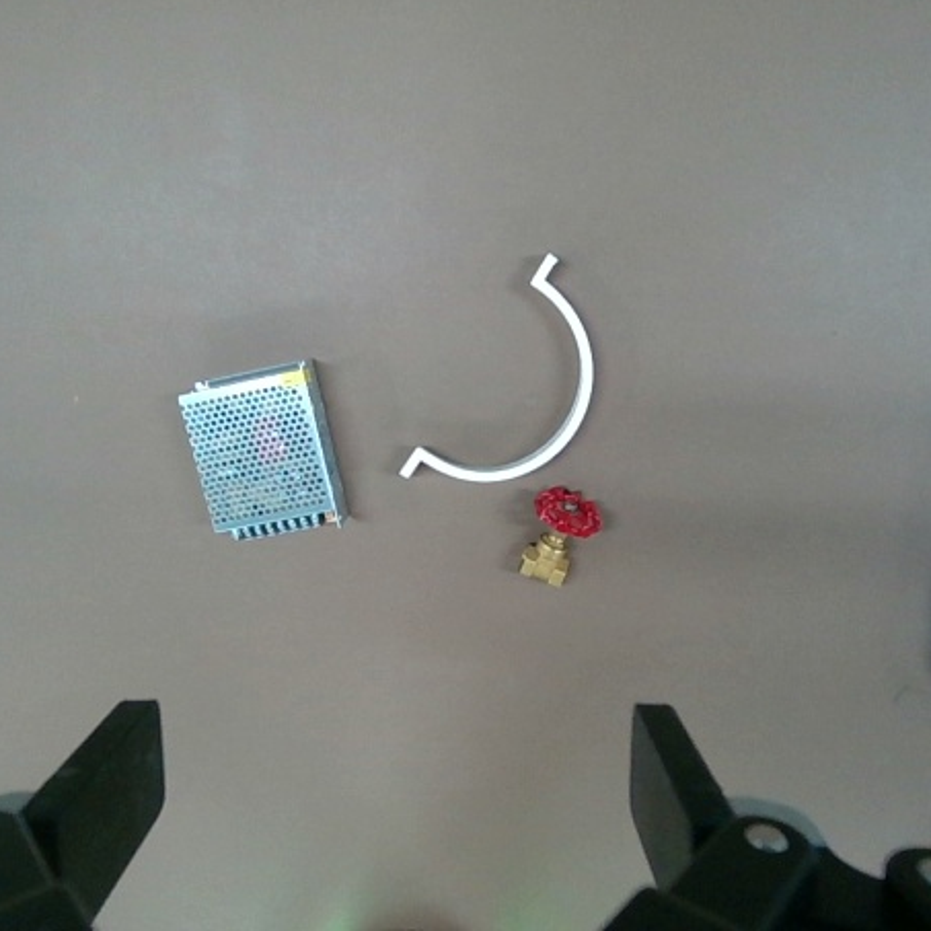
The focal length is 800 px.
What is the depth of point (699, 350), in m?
0.596
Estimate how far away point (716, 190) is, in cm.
57.5
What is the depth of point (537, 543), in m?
0.619
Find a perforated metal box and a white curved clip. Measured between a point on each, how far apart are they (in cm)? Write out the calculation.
Perforated metal box: pixel (259, 432), depth ≈ 59.8 cm
White curved clip: pixel (424, 457), depth ≈ 60.3 cm
Difference across the image ≈ 12.4 cm
Depth difference = 60.3 − 59.8 = 0.5 cm
Total distance = √(difference across the image² + depth difference²) = √(12.4² + 0.5²) = 12.4 cm
